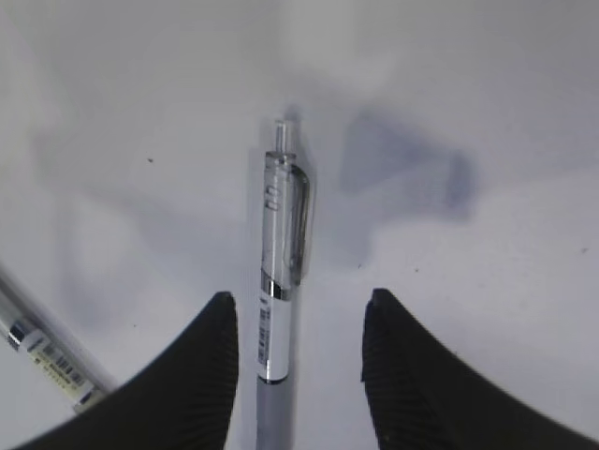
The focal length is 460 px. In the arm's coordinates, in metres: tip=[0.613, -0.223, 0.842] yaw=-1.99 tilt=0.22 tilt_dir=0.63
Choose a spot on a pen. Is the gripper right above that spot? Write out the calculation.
Pen: at (285, 180)
Where the gripper would land: (319, 234)
Offset right in the image ≈ -0.012 m
Offset up in the image ≈ 0.021 m
Image right, in the arm's axes = (cos(yaw), sin(yaw)) = (cos(-1.99), sin(-1.99)) = (-0.407, -0.913)
Image up, in the arm's axes = (-sin(yaw), cos(yaw)) = (0.913, -0.407)
Move = offset right × image right + offset up × image up = -0.012 × (-0.407, -0.913) + 0.021 × (0.913, -0.407) = (0.024, 0.002) m
Goal = tip + move = (0.613, -0.223) + (0.024, 0.002) = (0.637, -0.221) m
Distance to move = √(0.024² + 0.002²) = 0.024 m
Lined up (within 0.02 m)? 0.024 ≥ 0.02, so no
